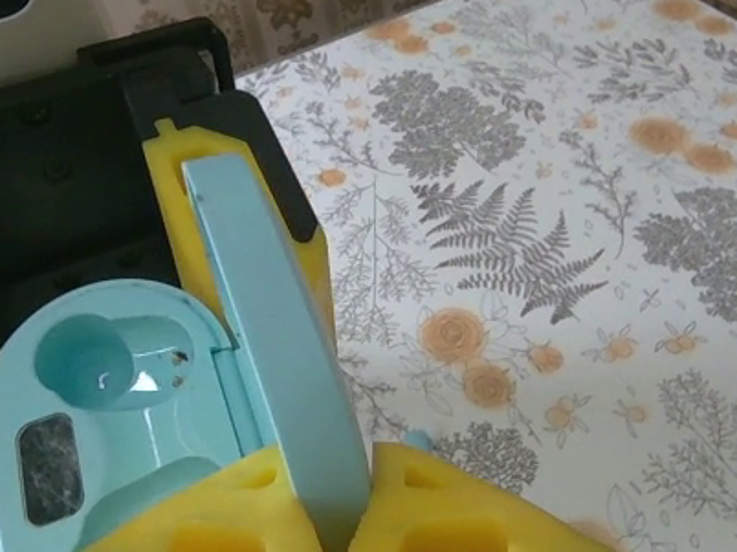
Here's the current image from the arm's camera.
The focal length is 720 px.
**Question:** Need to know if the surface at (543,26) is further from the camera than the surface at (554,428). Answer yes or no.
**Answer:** yes

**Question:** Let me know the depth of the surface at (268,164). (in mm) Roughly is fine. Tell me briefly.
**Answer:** Close to 140 mm.

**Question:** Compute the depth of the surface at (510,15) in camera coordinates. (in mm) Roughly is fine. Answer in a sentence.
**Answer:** It's 680 mm away.

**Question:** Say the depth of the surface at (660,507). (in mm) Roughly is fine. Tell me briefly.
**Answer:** Maybe 381 mm.

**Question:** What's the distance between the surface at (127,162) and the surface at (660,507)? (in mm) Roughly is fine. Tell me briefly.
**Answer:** About 331 mm, straight-line.

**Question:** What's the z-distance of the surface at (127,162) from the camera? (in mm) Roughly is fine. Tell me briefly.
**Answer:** Depth: 161 mm.

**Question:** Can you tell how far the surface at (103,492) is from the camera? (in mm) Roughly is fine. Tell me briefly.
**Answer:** 101 mm or so.

